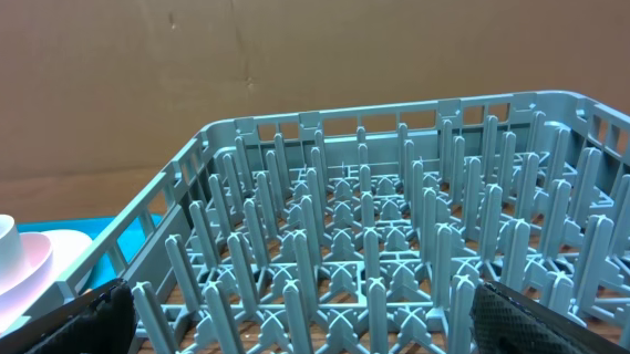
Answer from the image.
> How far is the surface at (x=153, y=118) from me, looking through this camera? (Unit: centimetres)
approximately 61.1 centimetres
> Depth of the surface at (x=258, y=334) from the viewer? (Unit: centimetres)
approximately 30.3 centimetres
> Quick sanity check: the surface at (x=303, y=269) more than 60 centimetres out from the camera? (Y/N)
N
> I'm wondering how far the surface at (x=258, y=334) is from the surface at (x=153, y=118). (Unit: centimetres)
approximately 45.1 centimetres
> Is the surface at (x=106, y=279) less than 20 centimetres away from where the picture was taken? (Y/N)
N
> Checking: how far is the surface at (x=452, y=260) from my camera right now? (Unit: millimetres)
approximately 300 millimetres
